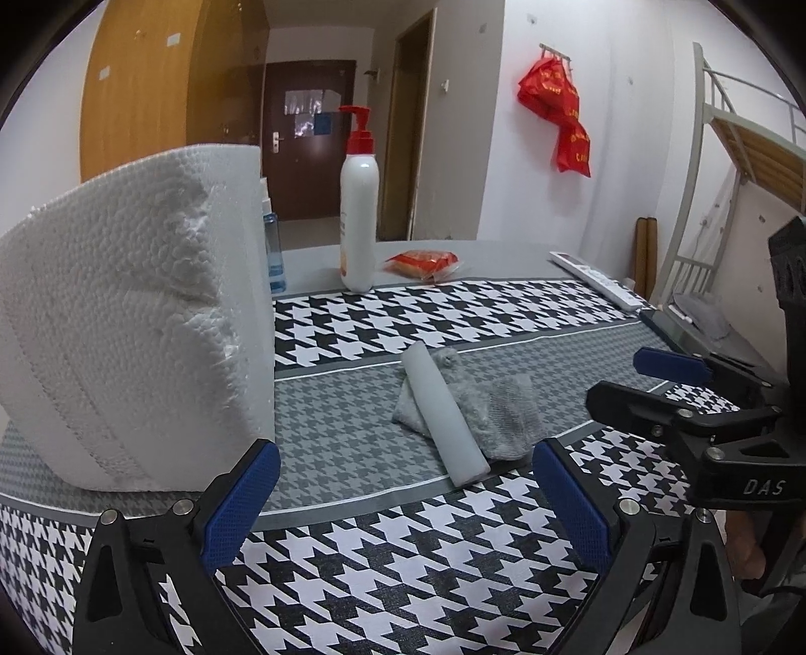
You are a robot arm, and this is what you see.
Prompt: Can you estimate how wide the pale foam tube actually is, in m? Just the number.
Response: 0.022

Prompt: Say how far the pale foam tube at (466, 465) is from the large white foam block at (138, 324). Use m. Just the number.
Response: 0.164

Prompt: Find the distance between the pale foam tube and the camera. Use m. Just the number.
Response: 0.158

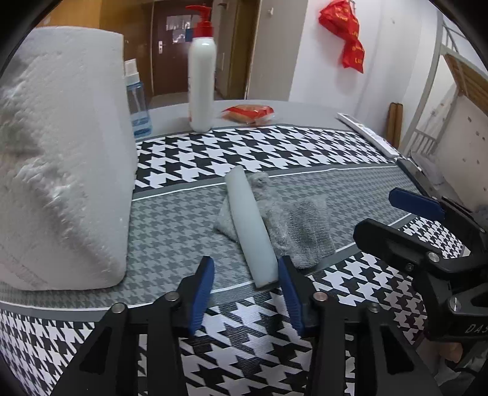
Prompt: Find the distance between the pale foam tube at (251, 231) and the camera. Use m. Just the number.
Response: 0.134

